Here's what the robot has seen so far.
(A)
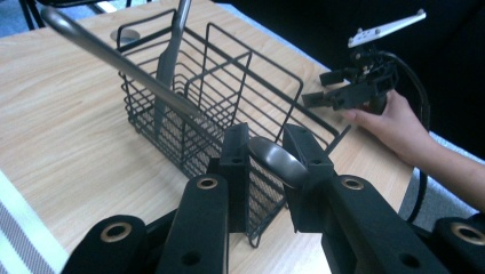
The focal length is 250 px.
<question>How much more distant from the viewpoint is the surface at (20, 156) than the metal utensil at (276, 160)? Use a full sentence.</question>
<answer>Behind the metal utensil at (276, 160), at a greater camera distance, sits the surface at (20, 156), by 19.1 cm.</answer>
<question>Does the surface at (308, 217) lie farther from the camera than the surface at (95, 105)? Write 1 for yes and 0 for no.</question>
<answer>0</answer>
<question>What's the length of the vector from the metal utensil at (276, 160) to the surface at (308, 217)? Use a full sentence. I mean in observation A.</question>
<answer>In the real scene, the metal utensil at (276, 160) and the surface at (308, 217) are separated by 2.2 cm, point to point.</answer>
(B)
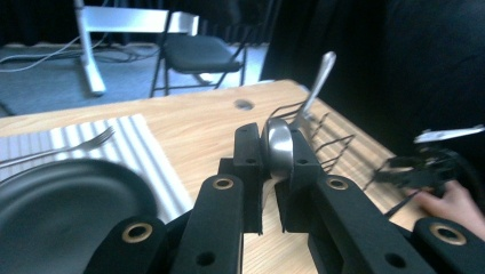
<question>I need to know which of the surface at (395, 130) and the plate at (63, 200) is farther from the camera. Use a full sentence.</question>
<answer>Out of the surface at (395, 130) and the plate at (63, 200), the one further from the camera is the surface at (395, 130).</answer>
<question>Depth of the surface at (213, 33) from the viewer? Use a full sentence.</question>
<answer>Along the camera's viewing axis, the surface at (213, 33) is 232.7 cm out.</answer>
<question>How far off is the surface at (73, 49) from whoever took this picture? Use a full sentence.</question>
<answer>Measured from the camera, the surface at (73, 49) is 189.9 cm away.</answer>
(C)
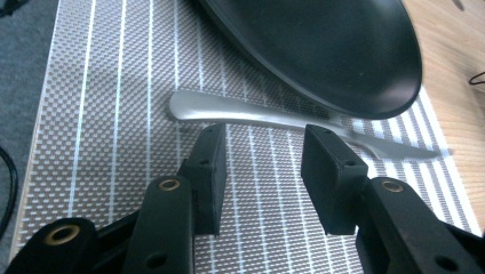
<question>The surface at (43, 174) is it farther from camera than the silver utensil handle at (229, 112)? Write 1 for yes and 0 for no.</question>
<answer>0</answer>
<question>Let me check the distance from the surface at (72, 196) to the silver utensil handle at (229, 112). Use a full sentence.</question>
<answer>The segment joining the surface at (72, 196) and the silver utensil handle at (229, 112) has a length of 7.7 cm.</answer>
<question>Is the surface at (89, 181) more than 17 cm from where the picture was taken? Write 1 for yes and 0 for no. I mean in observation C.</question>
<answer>0</answer>
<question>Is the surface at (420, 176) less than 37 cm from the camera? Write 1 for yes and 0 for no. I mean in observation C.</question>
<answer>1</answer>
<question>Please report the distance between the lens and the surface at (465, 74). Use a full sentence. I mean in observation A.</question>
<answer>The distance between the lens and the surface at (465, 74) is 97.8 cm.</answer>
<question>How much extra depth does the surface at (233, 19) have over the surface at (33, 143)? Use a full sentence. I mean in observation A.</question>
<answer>The depth of the surface at (233, 19) exceeds that of the surface at (33, 143) by 27.1 cm.</answer>
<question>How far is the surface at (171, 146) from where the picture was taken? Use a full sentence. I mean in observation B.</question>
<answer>The range from the camera to the surface at (171, 146) is 46.5 cm.</answer>
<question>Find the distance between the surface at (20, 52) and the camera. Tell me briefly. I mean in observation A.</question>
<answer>The surface at (20, 52) sits 36.7 cm from the camera.</answer>
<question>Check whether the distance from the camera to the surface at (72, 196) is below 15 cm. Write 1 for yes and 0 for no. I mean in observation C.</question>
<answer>1</answer>
